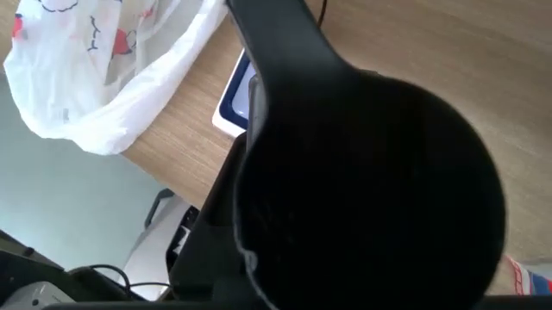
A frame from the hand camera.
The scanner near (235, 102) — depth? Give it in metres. 0.309 m from the camera.
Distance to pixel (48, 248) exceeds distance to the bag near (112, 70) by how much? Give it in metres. Approximately 0.837 m.
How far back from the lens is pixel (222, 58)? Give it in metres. That's 0.385 m.
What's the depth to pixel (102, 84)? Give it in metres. About 0.383 m.
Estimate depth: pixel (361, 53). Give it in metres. Around 0.346 m.
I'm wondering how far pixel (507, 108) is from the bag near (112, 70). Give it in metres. 0.495 m
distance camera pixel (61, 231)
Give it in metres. The depth is 1.236 m.
